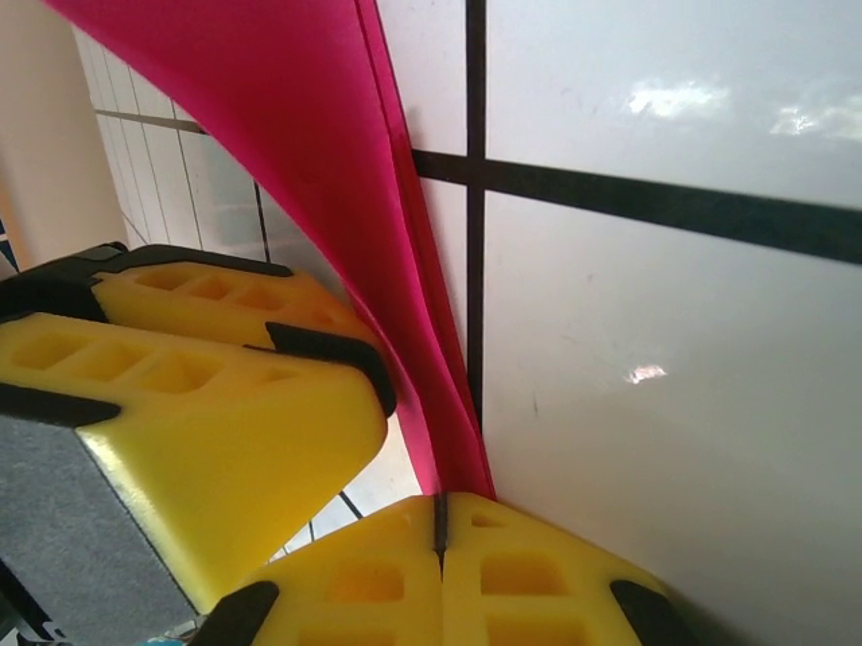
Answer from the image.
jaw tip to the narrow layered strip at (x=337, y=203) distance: 58 mm
